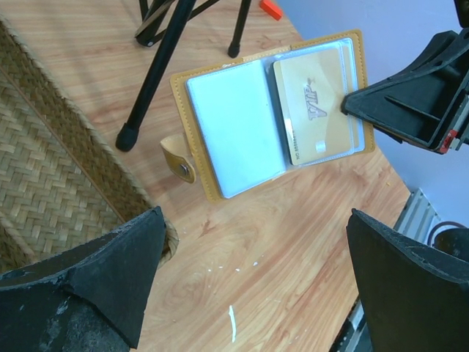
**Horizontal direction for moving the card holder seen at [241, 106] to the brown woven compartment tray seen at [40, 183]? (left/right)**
left

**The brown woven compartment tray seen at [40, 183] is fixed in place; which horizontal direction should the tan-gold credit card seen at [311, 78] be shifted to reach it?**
left

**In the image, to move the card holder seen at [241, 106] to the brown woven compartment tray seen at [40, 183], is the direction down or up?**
down

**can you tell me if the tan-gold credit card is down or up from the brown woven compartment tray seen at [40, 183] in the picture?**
up

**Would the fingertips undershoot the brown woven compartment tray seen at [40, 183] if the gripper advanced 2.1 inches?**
yes

